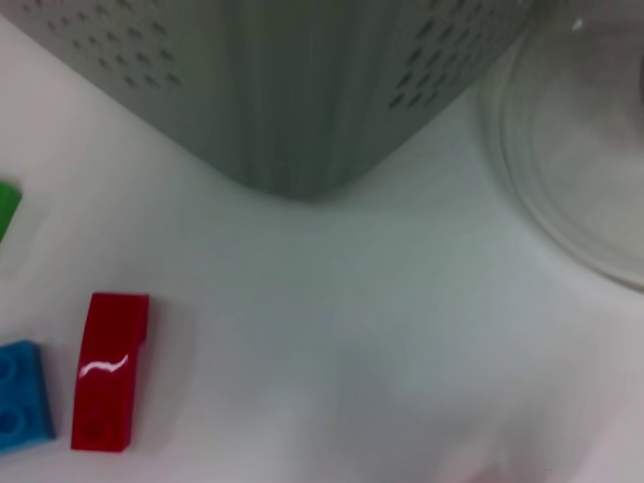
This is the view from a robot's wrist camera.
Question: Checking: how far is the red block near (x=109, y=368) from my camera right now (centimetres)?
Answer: 18.5 centimetres.

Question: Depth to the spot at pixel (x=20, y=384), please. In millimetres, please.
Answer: 184 millimetres.

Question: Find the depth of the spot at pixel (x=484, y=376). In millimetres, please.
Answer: 204 millimetres.

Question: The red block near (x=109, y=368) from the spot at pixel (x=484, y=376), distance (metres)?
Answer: 0.120 metres.

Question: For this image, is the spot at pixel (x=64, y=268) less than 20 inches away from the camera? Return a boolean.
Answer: True

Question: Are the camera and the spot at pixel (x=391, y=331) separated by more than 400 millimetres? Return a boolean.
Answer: False

